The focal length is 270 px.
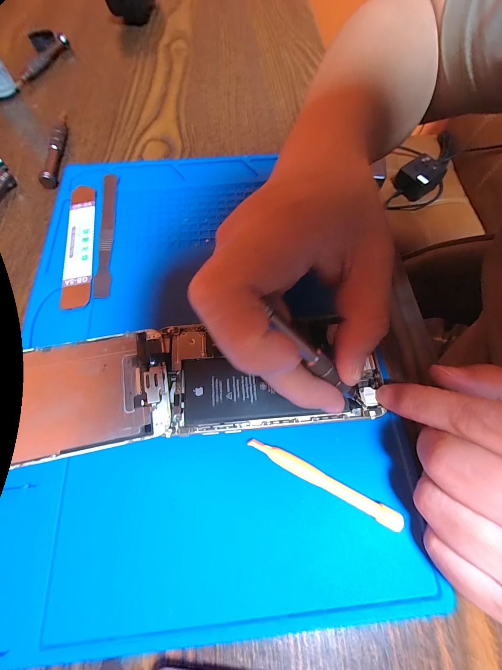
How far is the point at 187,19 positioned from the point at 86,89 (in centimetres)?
18.2

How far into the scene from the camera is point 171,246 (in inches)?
7.96

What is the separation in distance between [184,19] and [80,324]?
0.44 metres

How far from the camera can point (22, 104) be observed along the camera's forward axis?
0.28 meters

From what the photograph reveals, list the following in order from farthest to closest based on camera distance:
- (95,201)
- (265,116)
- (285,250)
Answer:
(265,116) > (95,201) > (285,250)

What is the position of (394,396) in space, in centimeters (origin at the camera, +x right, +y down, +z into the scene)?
(7.7, 3.3, 14.3)

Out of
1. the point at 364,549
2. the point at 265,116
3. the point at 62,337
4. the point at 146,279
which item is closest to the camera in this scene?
the point at 364,549

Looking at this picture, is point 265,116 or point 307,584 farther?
point 265,116

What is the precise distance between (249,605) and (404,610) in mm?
71

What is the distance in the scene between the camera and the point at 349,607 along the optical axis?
122 millimetres

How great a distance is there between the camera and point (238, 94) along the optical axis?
0.29 meters

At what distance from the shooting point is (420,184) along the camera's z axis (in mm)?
623

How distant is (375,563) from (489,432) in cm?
8.6

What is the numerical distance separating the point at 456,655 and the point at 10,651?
0.642 feet

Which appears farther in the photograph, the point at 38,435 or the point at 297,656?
the point at 38,435

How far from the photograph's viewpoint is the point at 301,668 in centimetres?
11.6

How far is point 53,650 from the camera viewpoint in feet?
0.38

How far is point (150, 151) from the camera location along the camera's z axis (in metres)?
0.25

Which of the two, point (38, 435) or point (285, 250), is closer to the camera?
point (285, 250)

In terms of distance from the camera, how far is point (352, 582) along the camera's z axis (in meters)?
0.13

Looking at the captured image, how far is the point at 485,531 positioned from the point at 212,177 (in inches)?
10.94

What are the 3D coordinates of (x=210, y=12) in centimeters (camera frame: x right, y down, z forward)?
(-5.4, -43.0, 35.6)

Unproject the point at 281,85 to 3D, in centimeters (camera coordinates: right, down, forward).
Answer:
(3.4, -27.9, 29.9)
